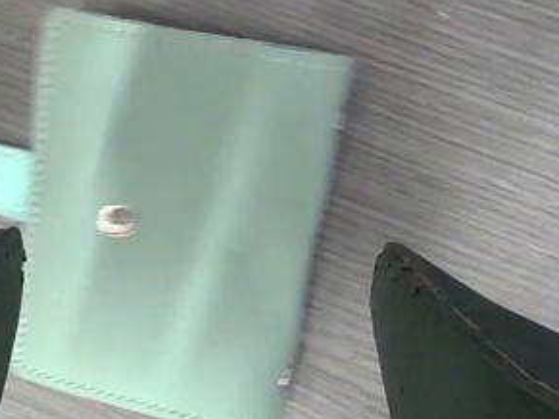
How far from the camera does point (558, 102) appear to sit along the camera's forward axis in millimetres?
189

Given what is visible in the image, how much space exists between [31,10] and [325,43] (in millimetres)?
82

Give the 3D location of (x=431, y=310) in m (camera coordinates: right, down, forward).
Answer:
(0.022, 0.015, 0.114)

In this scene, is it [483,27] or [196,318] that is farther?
[196,318]

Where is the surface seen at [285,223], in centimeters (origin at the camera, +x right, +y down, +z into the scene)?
(0.1, 0.4, 19.9)

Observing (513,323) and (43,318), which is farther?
(43,318)

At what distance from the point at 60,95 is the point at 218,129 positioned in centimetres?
4.8

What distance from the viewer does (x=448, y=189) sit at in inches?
7.84

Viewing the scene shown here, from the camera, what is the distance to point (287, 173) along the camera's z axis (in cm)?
19.6

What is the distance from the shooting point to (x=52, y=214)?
0.207m

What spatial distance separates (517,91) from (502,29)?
0.016 m

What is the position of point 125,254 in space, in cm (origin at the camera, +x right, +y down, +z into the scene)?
(-4.2, 1.2, 20.5)

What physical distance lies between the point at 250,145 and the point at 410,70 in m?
0.044

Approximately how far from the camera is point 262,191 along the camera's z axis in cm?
19.7

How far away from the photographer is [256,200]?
0.197 meters

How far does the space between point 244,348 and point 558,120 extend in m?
0.101

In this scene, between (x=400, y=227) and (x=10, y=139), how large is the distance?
0.113 m

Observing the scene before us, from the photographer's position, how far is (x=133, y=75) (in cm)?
19.7

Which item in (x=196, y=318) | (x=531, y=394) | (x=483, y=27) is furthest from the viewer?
(x=196, y=318)

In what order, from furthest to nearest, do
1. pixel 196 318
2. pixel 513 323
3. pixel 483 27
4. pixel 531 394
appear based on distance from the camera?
pixel 196 318 → pixel 483 27 → pixel 513 323 → pixel 531 394

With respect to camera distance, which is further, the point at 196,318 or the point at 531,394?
the point at 196,318

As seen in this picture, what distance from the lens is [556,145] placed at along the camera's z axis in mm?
192

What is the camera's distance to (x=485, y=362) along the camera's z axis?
0.307 feet
